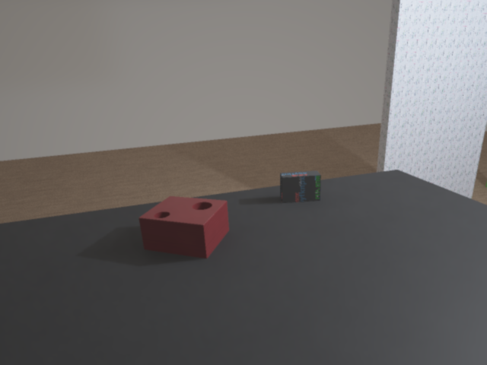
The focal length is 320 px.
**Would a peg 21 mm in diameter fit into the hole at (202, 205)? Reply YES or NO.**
YES

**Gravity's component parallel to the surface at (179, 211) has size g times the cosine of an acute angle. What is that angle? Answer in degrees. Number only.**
90

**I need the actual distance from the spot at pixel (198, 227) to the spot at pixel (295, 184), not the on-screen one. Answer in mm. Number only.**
281

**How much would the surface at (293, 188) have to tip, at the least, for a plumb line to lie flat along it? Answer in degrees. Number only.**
0

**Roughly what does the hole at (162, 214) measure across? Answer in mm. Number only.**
27

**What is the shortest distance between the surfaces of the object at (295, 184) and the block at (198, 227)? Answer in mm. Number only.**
165

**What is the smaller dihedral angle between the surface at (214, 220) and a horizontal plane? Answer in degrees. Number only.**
90

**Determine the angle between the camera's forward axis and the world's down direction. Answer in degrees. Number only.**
71

